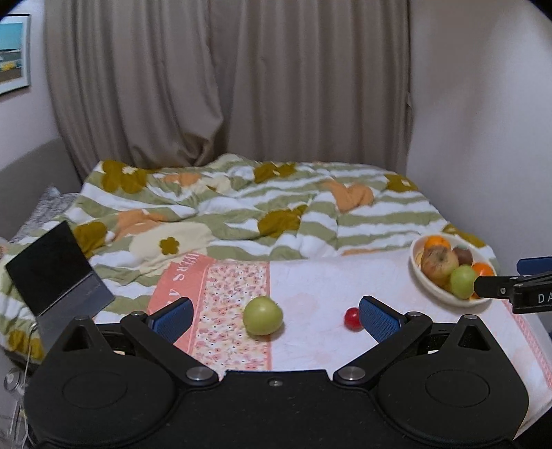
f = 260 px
In this photo, of the pink-and-white tablecloth at (311, 283) and the striped floral quilt at (258, 207), the more distant one is the striped floral quilt.
In this photo, of the wall at (483, 137) and pixel (363, 176), the more distant one is pixel (363, 176).
In this photo, of pixel (321, 172) and the white bowl at (434, 292), the more distant one is pixel (321, 172).
In this photo, of the loose green apple at (262, 316) and pixel (314, 35), the more distant one is pixel (314, 35).
In this photo, of pixel (367, 76) and the small red fruit at (352, 318), the more distant one is pixel (367, 76).
